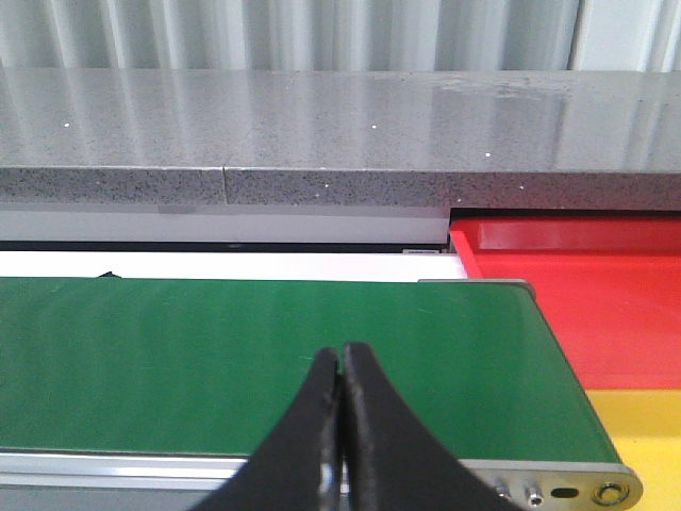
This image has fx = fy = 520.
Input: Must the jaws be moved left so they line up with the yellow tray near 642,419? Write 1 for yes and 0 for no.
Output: 0
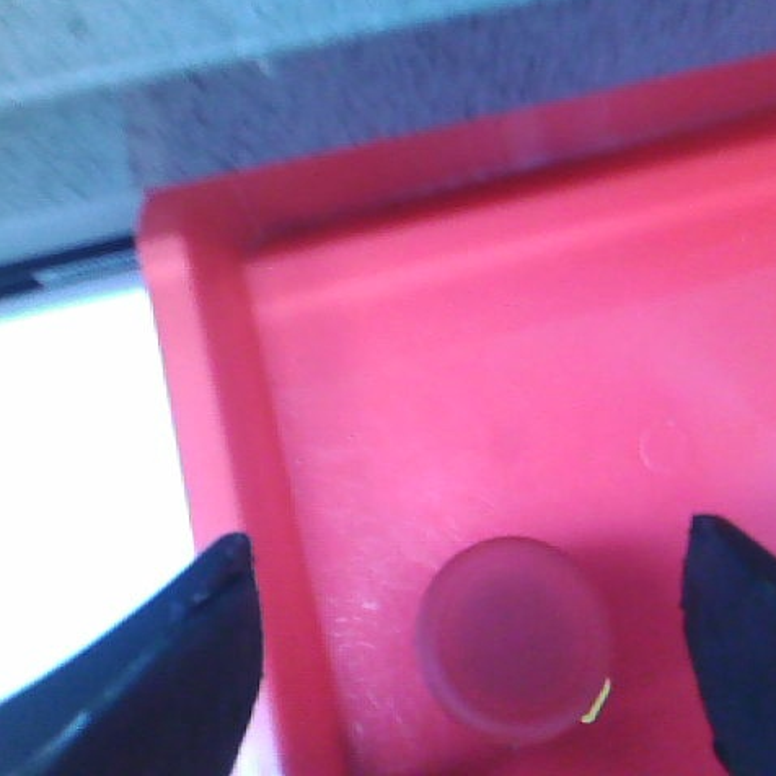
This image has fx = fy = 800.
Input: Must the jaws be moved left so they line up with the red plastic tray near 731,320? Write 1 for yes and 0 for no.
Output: 0
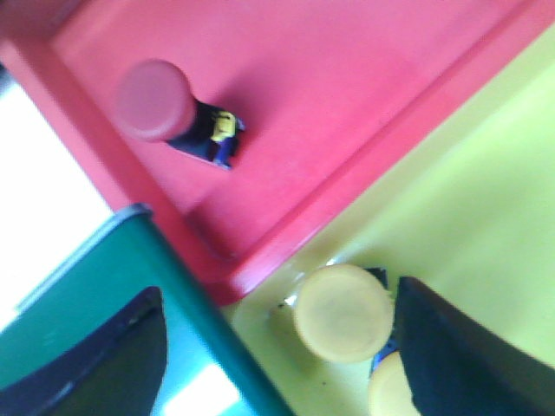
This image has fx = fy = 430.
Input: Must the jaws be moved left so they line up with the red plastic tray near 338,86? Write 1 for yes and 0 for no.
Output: 0
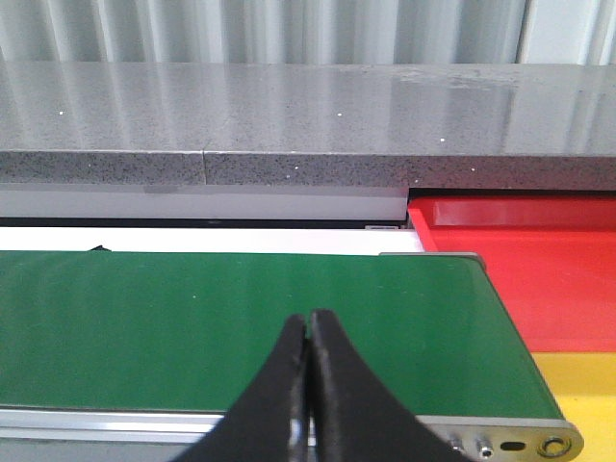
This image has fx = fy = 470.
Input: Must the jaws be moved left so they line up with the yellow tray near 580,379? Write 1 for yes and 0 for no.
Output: 0
